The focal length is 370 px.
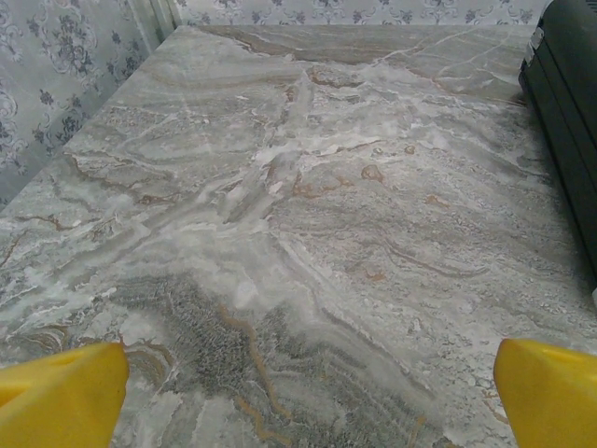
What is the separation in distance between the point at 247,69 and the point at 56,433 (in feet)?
1.049

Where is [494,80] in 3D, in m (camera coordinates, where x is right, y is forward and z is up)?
(0.152, 0.287, 0.114)

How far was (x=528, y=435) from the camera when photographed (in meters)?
0.082

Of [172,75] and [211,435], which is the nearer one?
[211,435]

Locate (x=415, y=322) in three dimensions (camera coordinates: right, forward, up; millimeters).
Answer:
(51, 167, -45)

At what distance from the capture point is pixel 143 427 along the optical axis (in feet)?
0.485

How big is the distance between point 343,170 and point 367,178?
0.017 metres

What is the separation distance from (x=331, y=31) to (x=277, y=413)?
13.88 inches

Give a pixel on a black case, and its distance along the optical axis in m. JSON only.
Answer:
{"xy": [569, 121], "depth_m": 0.189}

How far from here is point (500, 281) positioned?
6.92 inches

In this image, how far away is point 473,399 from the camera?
14.4 cm

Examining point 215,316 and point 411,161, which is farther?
point 411,161

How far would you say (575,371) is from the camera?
71 mm

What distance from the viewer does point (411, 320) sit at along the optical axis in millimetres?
167

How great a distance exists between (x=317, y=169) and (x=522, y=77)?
6.33 inches

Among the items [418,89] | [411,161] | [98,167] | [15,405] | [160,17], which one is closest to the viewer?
[15,405]

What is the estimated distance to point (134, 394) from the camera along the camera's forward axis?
0.156 meters

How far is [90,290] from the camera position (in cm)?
19.3
